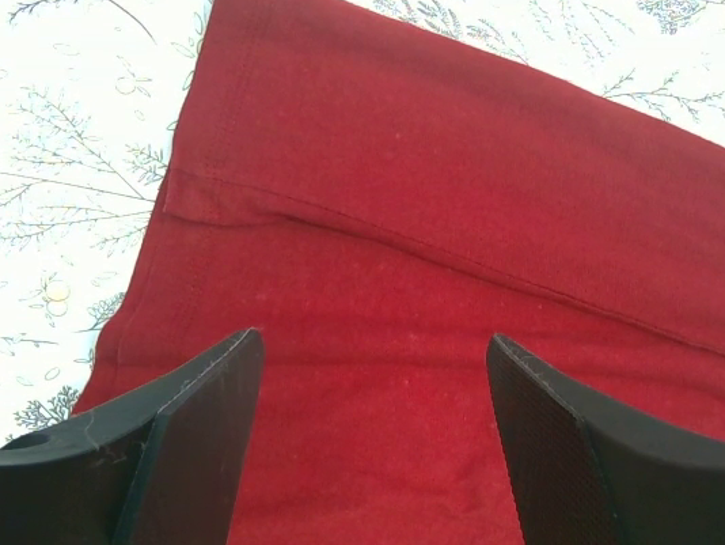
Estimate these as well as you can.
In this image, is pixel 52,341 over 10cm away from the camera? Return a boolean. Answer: True
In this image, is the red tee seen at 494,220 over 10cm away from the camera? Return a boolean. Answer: True
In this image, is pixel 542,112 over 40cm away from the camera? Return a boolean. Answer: False
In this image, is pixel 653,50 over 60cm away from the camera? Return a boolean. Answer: False
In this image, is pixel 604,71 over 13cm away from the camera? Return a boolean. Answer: True
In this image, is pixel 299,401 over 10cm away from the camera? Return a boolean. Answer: True
